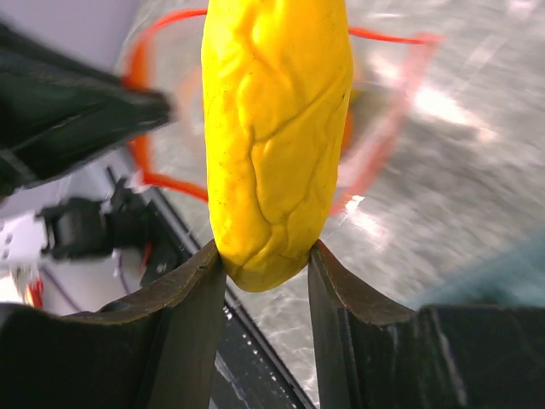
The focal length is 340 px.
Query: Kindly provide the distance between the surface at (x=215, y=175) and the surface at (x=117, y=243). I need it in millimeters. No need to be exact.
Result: 454
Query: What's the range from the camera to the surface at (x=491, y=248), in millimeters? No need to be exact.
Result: 278
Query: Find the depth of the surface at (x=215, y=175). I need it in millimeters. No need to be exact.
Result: 104
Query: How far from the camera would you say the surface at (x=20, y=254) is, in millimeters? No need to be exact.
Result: 404
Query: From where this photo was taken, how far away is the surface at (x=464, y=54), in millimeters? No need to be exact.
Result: 286
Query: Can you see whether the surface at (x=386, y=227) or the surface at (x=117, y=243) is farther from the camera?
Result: surface at (x=117, y=243)
